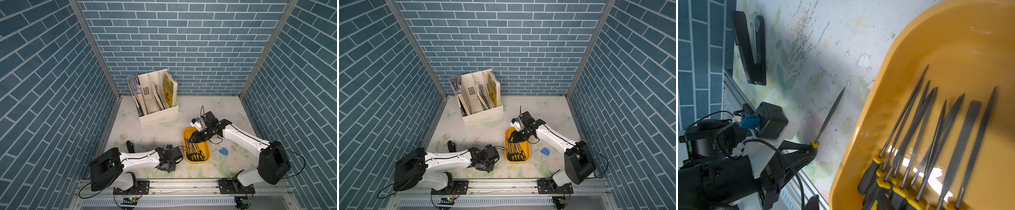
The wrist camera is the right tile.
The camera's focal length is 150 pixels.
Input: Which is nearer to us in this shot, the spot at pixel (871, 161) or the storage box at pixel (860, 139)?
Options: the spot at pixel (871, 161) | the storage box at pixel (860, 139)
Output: the storage box at pixel (860, 139)
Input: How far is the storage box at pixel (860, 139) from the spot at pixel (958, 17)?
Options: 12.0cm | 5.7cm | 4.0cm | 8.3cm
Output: 12.0cm
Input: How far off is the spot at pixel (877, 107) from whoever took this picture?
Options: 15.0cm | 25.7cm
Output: 15.0cm
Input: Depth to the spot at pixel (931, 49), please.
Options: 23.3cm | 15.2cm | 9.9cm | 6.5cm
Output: 15.2cm
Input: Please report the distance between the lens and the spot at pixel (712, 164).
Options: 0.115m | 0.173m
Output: 0.173m
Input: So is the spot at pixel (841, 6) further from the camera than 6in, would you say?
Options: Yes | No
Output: Yes
